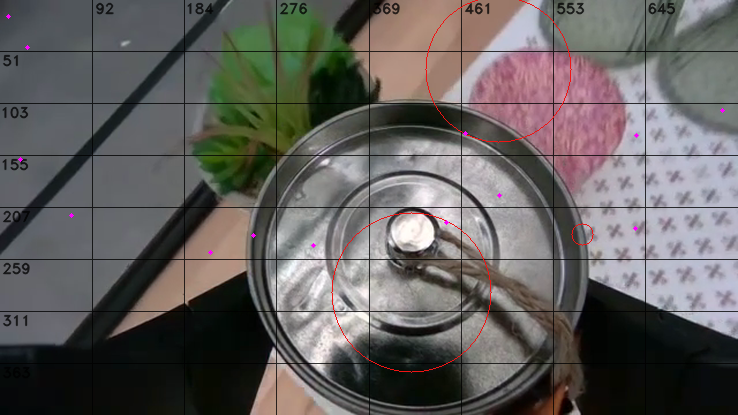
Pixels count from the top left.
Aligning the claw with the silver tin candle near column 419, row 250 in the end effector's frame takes 0.000 metres right and 0.019 metres up.
